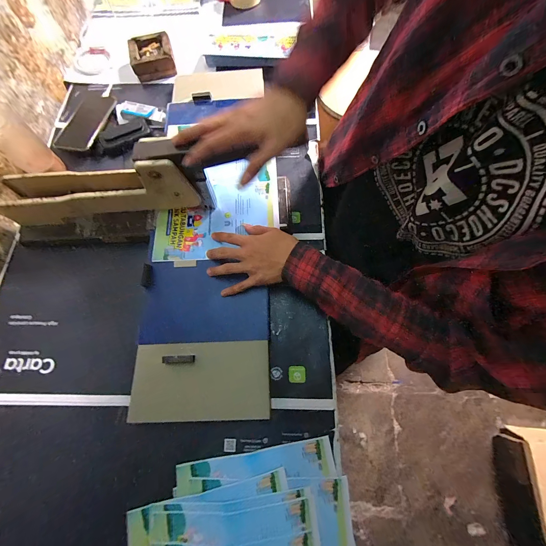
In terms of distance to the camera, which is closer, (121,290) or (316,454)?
(316,454)

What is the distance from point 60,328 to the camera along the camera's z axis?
423mm

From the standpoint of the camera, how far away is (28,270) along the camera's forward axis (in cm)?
44.9

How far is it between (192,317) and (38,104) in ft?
2.01

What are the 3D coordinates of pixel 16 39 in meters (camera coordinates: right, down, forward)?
(-0.527, -0.480, 0.498)

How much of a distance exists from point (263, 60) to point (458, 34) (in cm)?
52.9

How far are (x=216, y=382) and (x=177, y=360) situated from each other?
68 mm

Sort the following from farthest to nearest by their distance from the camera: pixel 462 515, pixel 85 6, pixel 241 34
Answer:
pixel 462 515 > pixel 85 6 > pixel 241 34

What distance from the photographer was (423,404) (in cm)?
108.1

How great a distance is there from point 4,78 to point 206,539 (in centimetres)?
86.5

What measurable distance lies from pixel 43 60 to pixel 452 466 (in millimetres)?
1889

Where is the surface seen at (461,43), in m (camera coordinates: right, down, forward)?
(0.147, -0.180, 0.190)

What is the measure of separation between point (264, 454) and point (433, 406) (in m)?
1.08

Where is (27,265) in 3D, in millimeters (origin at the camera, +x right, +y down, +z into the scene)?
(-456, -13, 450)

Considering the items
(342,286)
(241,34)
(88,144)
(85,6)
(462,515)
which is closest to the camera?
(342,286)

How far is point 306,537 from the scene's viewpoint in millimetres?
317

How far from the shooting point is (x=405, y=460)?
1031mm

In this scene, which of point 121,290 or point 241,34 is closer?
point 121,290

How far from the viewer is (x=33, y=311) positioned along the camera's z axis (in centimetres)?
43.3

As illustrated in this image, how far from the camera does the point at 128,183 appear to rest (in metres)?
0.41

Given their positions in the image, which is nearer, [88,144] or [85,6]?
[88,144]

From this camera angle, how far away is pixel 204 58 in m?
0.59

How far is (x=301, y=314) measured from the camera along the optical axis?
0.41 metres
